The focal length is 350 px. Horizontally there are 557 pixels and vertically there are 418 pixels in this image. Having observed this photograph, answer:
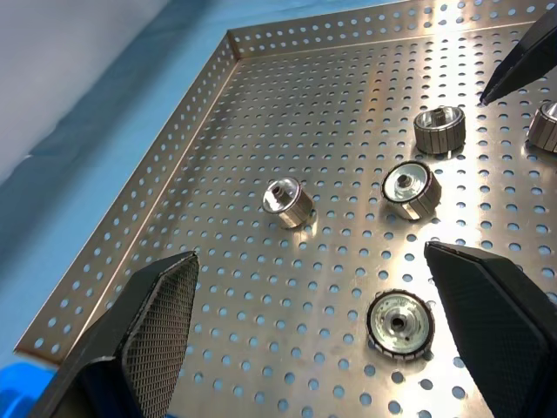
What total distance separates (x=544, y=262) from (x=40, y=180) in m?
0.560

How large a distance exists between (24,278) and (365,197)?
1.188ft

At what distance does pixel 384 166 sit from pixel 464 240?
8.6cm

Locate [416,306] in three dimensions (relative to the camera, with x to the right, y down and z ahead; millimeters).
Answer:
(77, 53, 191)

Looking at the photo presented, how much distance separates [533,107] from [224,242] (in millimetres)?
270

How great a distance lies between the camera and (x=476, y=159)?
25.5cm

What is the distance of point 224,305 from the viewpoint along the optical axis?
25.5cm

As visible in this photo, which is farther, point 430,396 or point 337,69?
point 337,69

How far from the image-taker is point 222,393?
219 millimetres

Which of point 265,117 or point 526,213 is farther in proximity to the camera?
point 265,117

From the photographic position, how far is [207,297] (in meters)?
0.264

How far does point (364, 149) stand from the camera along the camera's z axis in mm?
296

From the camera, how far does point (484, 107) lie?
0.933 ft

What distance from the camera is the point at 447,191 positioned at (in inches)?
9.79

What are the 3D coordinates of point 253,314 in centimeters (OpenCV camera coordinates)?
(-1.7, 7.3, 24.4)

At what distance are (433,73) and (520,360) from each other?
325mm

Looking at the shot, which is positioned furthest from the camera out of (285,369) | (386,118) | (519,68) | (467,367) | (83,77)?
(83,77)

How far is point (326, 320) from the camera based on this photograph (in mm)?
225

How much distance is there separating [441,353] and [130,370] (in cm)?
18.5

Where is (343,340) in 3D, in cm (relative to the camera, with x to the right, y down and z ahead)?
(4.1, 8.0, 21.4)

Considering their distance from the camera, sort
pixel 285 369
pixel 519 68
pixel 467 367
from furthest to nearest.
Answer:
1. pixel 285 369
2. pixel 519 68
3. pixel 467 367

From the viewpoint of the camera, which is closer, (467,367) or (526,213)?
(467,367)

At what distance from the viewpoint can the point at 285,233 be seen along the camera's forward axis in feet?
0.898
